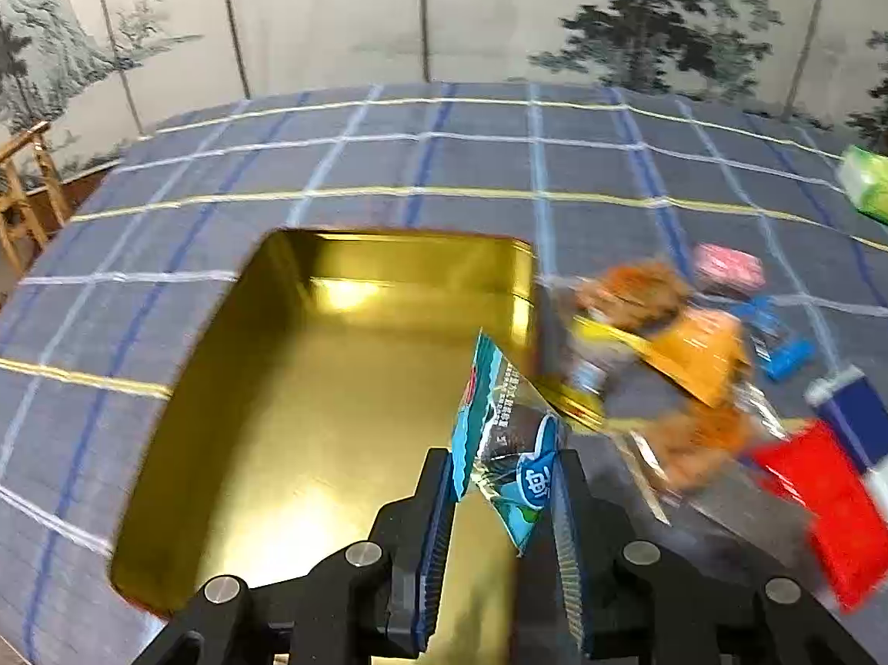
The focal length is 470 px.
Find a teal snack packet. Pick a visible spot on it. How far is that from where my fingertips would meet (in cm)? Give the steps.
Where the fingertips would meet: pixel (503, 467), depth ≈ 13.1 cm
Teal snack packet: pixel (509, 437), depth ≈ 11.0 cm
Forward = object depth - fingertip depth = 11.0 - 13.1 = -2.1 cm
Right of the fingertips ≈ 0.1 cm
Down from the fingertips ≈ -1.3 cm
Total distance = sqrt(forward^2 + right^2 + down^2) = sqrt((-2.1)^2 + 0.1^2 + (-1.3)^2) = 2.5 cm
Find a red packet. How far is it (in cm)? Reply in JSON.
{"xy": [812, 472], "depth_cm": 21.8}
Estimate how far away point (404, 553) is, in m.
0.076
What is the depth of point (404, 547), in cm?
7.8
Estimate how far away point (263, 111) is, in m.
0.530
